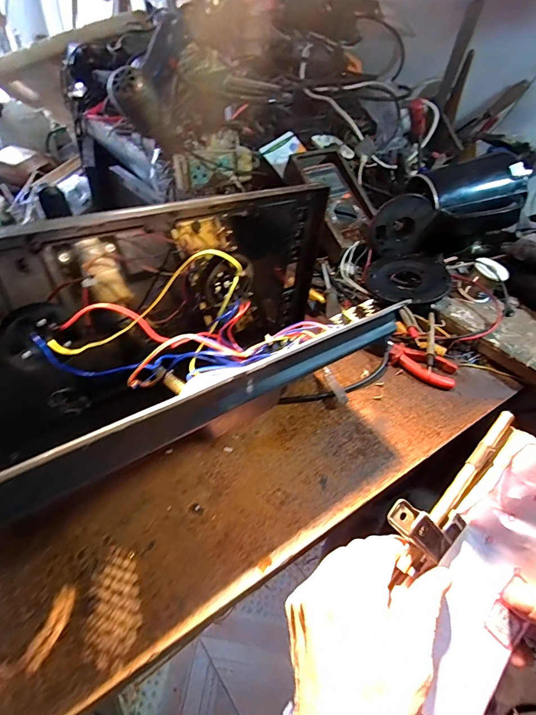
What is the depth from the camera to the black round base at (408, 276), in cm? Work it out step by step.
Edge pixels: (364, 279), (451, 279)
Physical size across the line of sight ≈ 13.9 cm
Size in the image = 451 − 364 = 87 px
Focal length ≈ 370 px
Depth = focal length × physical size ÷ size in the image = 370 × 13.9 ÷ 87 = 59.1 cm
